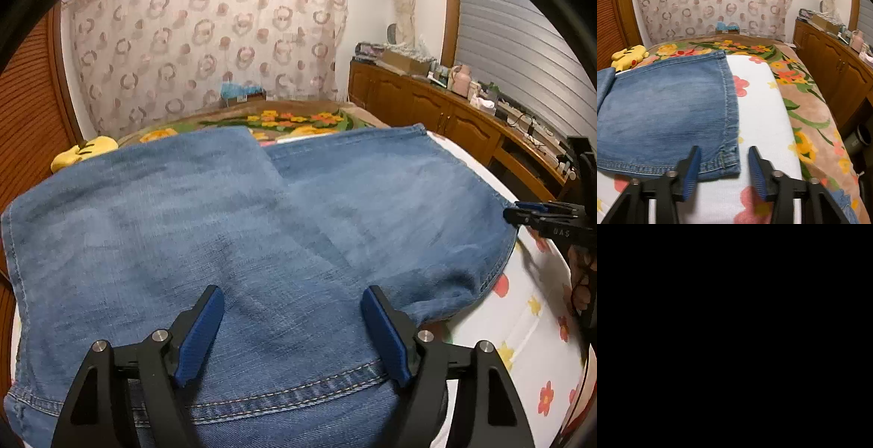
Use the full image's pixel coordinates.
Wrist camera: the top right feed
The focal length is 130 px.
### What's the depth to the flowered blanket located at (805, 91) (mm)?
584 millimeters

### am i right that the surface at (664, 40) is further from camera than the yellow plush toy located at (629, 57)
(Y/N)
Y

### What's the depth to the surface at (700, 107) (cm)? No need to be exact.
15 centimeters

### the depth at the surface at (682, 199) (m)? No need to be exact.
0.06 meters

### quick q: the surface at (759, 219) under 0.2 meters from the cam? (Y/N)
Y

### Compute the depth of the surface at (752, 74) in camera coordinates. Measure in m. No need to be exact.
0.21 meters

